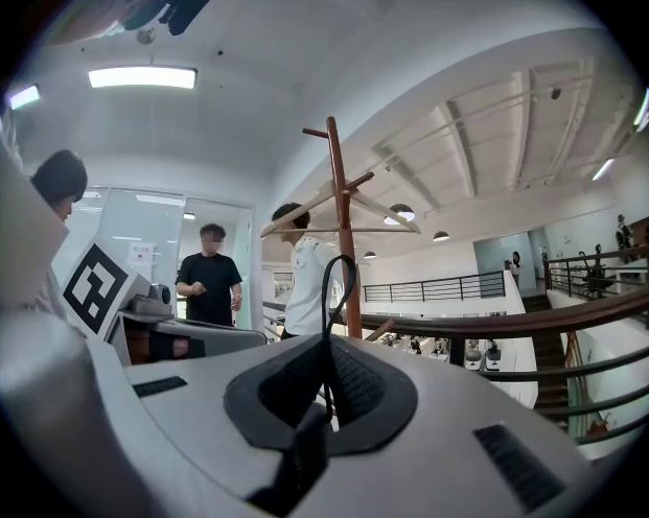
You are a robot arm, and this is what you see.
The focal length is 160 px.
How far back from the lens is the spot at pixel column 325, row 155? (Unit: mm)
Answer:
Maybe 1127 millimeters.
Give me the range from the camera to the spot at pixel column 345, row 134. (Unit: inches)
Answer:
Somewhere near 37.1 inches.
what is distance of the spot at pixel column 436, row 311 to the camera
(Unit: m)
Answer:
It's 4.876 meters away.
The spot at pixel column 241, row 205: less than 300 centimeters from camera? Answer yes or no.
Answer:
Yes.
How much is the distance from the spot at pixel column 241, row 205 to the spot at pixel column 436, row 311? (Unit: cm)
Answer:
654.2 centimeters or so.
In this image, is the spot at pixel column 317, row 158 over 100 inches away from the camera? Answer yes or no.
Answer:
No.
